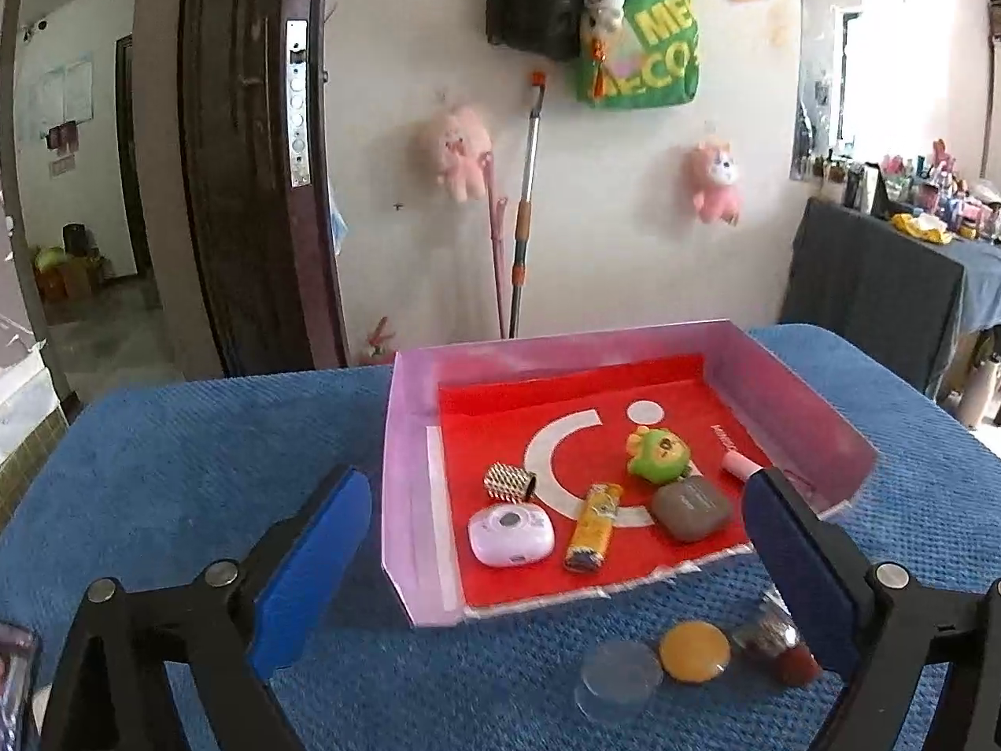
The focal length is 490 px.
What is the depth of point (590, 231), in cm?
135.2
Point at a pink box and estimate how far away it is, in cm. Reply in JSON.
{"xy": [808, 439], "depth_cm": 34.3}
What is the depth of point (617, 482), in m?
0.350
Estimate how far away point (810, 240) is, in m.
1.448
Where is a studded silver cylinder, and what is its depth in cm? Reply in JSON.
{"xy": [507, 482], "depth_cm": 32.1}
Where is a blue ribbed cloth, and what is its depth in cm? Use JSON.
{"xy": [454, 741], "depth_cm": 17.2}
